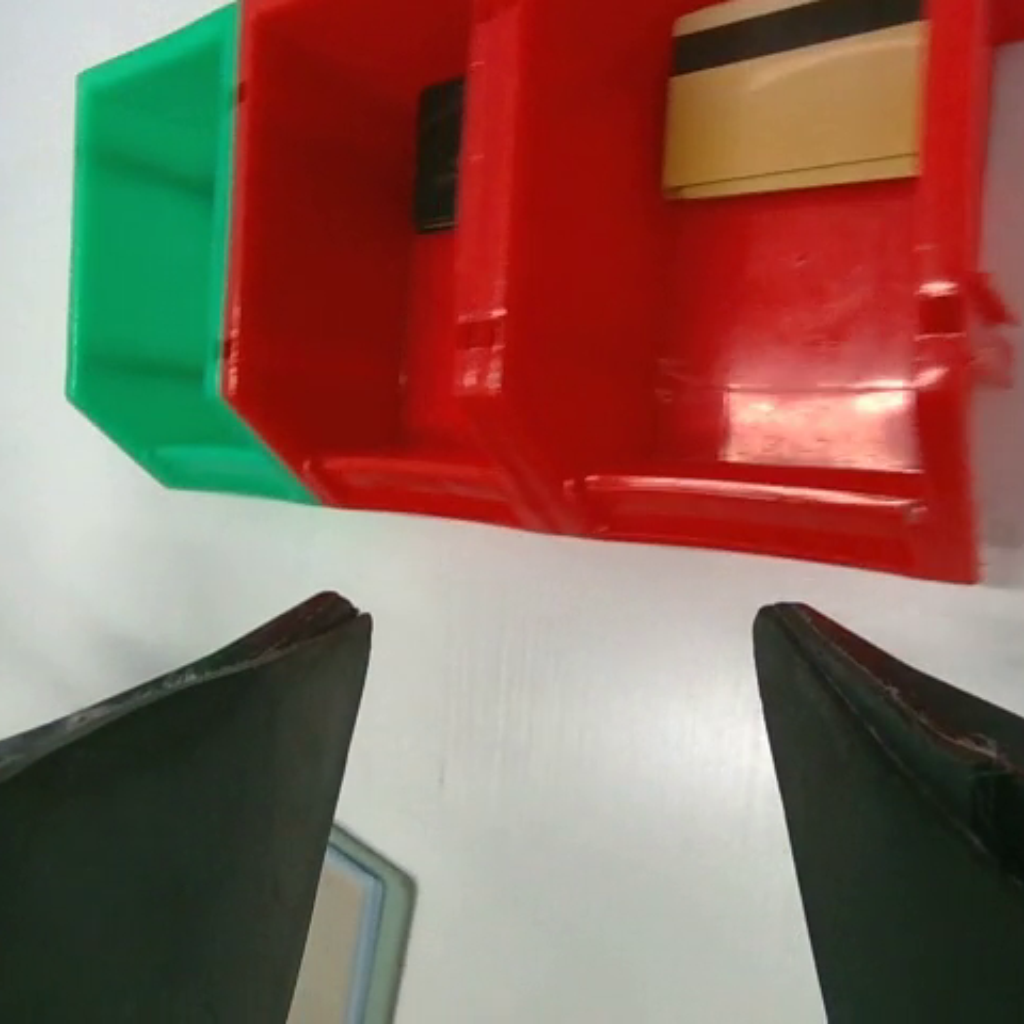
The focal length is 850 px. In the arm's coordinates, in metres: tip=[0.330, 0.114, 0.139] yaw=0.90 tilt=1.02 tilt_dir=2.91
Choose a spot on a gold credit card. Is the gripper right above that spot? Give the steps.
Gold credit card: at (794, 94)
Spot straight below the gripper: (821, 571)
Error right in the picture ≈ 0.001 m
Error up in the picture ≈ 0.137 m
Picture right, in the arm's axes = (cos(yaw), sin(yaw)) = (cos(0.90), sin(0.90)) = (0.622, 0.783)
Picture up, in the arm's axes = (-sin(yaw), cos(yaw)) = (-0.783, 0.622)
Move = error right * picture right + error up * picture up = 0.001 * (0.622, 0.783) + 0.137 * (-0.783, 0.622) = (-0.107, 0.086) m
New position = tip + move = (0.330, 0.114) + (-0.107, 0.086) = (0.223, 0.200) m
Distance to move = sqrt((-0.107)^2 + 0.086^2) = 0.137 m
Lined up (within 0.02 m)? 0.137 >= 0.02, so no
